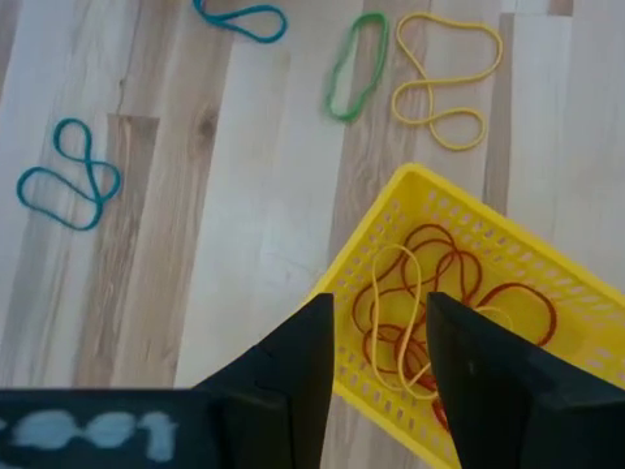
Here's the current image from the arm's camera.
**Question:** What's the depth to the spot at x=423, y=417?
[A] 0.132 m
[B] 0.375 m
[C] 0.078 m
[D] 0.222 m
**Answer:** D

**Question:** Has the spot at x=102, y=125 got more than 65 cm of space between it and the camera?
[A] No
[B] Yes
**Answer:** A

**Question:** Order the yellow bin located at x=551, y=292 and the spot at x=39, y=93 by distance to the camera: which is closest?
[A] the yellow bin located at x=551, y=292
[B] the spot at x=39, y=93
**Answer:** A

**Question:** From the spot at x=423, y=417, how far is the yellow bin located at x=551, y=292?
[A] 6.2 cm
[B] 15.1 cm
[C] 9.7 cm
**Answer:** C

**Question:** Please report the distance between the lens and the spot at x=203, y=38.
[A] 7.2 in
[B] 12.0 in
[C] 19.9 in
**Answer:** B

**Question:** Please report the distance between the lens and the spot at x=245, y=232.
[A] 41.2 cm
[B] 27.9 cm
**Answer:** B

